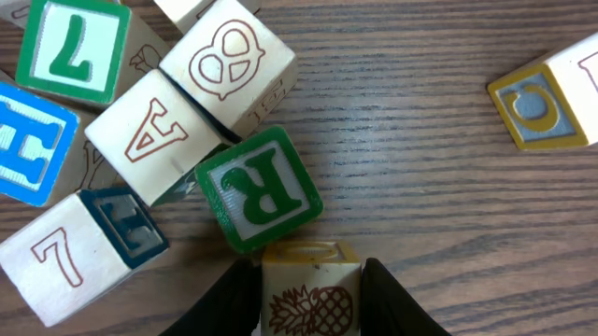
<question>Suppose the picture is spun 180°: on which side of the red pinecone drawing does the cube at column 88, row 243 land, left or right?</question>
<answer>Right.</answer>
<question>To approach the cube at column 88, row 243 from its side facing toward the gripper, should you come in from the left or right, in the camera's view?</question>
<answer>Right.</answer>
